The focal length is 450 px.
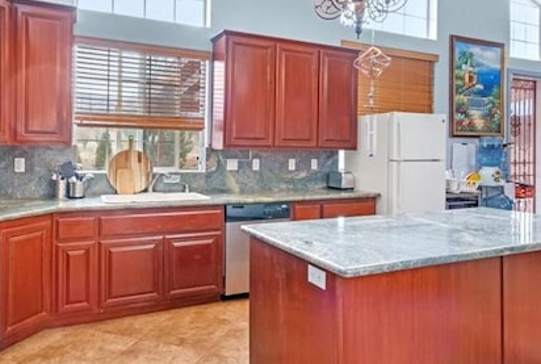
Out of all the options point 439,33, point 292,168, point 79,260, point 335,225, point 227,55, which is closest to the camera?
point 335,225

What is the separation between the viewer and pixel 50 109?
3224 millimetres

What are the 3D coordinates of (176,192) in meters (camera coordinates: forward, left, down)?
(4.02, 0.85, 0.09)

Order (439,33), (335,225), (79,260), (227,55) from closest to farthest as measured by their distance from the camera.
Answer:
(335,225), (79,260), (227,55), (439,33)

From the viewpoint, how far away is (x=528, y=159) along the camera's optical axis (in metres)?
6.81

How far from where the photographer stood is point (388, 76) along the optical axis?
5.18 metres

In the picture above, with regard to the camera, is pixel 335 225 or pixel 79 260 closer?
pixel 335 225

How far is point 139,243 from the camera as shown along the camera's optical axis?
3.40 meters

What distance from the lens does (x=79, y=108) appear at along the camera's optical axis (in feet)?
12.1

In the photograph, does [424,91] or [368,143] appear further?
[424,91]

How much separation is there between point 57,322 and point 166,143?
1699 millimetres

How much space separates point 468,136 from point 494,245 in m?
4.14

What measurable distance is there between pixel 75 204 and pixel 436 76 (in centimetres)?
442

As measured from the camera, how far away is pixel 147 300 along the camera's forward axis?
347 cm

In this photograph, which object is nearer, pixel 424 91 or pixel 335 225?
pixel 335 225

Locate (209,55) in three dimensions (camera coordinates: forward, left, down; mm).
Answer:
(4136, 580, -1198)

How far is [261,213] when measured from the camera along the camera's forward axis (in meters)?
3.85

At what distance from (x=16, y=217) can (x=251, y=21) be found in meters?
2.78

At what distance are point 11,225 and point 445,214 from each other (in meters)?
2.70

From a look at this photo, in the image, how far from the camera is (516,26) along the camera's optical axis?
20.5 ft

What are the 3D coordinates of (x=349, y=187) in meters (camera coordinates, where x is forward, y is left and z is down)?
(4.65, -0.81, 0.04)

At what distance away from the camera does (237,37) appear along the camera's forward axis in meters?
3.91

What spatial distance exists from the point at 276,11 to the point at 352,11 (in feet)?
5.87
